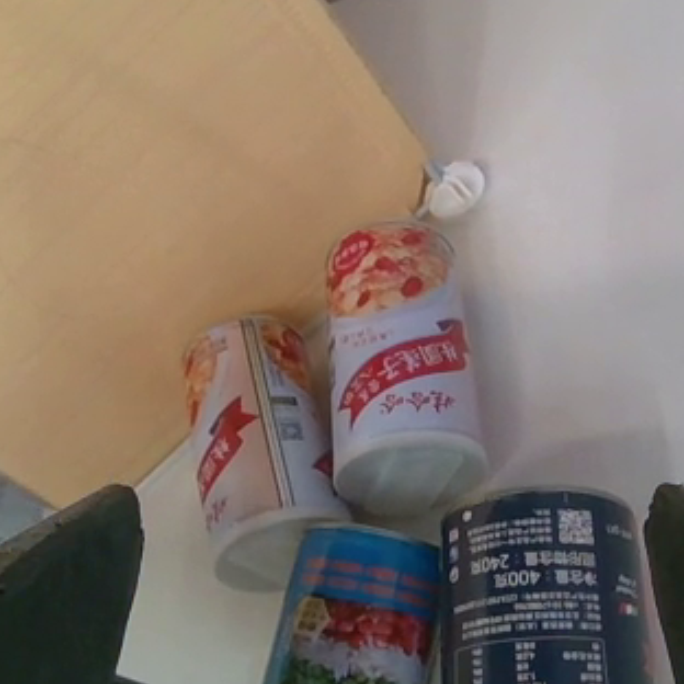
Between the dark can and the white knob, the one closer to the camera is the dark can.
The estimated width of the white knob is 2.9 centimetres.
